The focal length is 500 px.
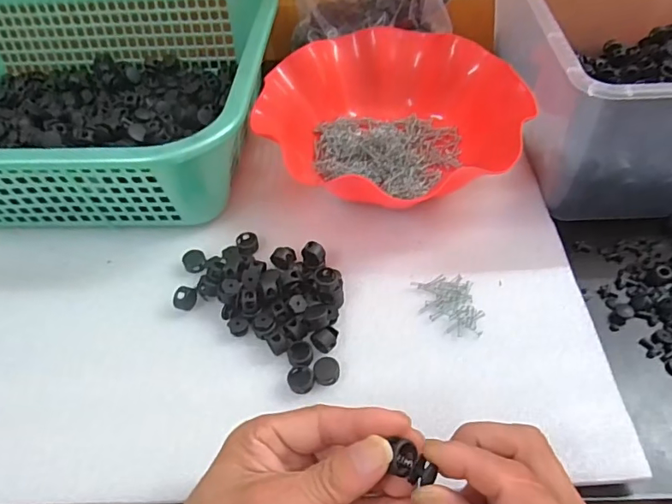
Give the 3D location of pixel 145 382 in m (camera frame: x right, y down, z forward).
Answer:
(-0.129, 0.089, 0.342)

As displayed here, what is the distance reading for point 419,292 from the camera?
371 millimetres

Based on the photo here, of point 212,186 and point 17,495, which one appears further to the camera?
point 212,186

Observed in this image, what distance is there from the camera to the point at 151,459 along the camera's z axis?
0.309 meters

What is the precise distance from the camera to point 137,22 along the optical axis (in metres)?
0.558

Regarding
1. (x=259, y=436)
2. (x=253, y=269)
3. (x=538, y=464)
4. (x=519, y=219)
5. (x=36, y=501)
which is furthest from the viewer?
(x=519, y=219)

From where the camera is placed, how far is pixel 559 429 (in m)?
0.297

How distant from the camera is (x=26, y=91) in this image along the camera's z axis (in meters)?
0.547

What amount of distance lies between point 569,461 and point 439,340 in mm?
107

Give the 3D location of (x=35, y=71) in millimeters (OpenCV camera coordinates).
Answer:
(-348, -210, 598)

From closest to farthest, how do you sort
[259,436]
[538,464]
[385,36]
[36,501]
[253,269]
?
[538,464]
[259,436]
[36,501]
[253,269]
[385,36]

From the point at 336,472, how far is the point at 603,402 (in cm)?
18.7

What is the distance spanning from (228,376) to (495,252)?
0.735 ft

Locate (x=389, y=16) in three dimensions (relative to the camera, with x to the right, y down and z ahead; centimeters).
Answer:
(5.2, -23.0, 49.2)

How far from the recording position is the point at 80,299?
38.7 cm

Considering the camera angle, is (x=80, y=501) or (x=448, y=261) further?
(x=448, y=261)

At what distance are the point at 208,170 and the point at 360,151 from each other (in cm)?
13.8

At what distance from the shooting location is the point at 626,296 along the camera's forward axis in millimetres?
369

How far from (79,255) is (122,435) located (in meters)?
0.169

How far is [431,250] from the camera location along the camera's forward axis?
0.401 meters

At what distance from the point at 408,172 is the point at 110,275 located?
0.258m

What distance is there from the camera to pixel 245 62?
1.326ft
